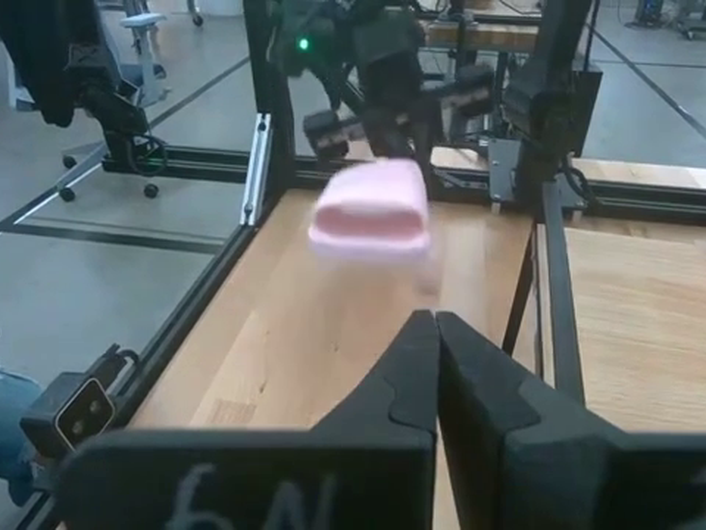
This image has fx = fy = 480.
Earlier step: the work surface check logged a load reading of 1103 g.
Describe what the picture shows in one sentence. A black gripper points across a wooden work surface in a black metal frame, with a blurry pink object with an opening in front of dark robotic equipment.
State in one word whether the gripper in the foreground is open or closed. Closed
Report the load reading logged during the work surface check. 1103 g
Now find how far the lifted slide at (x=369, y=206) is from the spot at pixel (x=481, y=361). 30.0 cm
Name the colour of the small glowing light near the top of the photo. Green
